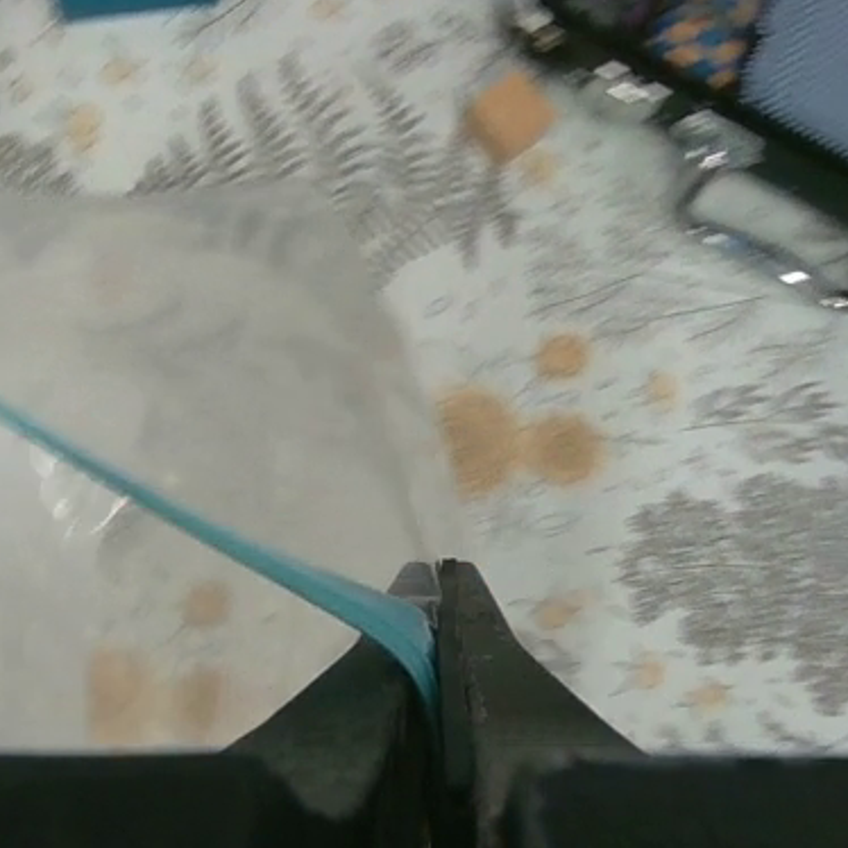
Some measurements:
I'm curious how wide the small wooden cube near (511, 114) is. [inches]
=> Approx. 1.3 in.
